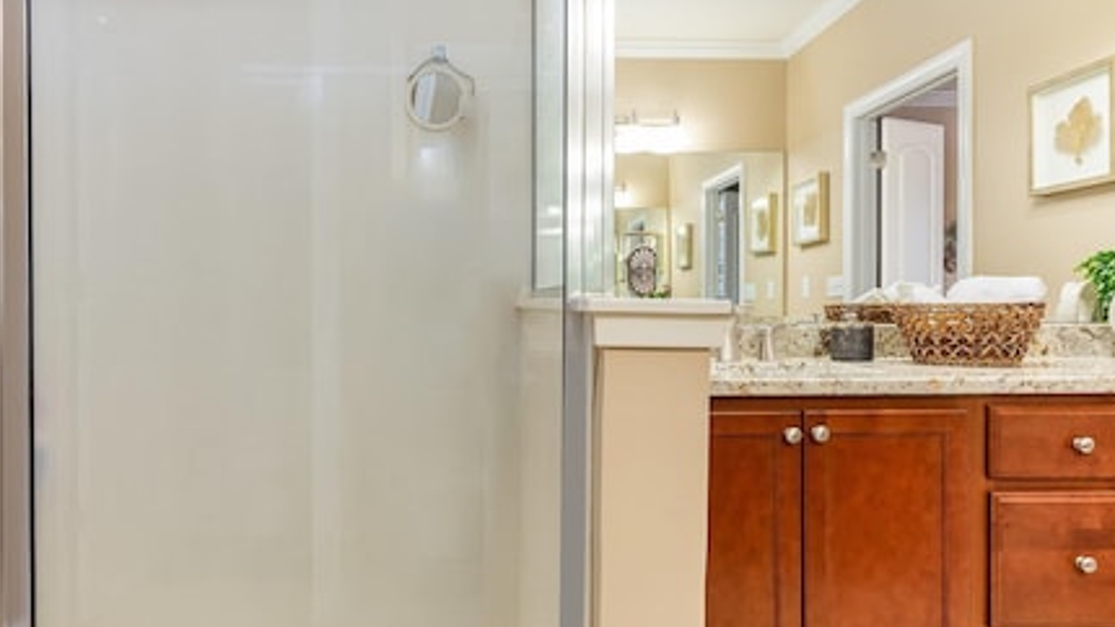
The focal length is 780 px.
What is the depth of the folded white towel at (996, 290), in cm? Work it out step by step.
Opposite edges: (949, 289), (1047, 289)
True size: about 24.8 cm
Size in the image = 1047 - 949 = 98 px
Distance from the camera = focal length * true size / size in the image = 780 * 24.8 / 98 = 197.4 cm
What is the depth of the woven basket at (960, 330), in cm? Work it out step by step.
Opposite edges: (895, 325), (1041, 323)
True size: about 33.1 cm
Size in the image = sqrt((1041 - 895)^2 + (325 - 323)^2) = 146 px
Distance from the camera = focal length * true size / size in the image = 780 * 33.1 / 146 = 176.8 cm
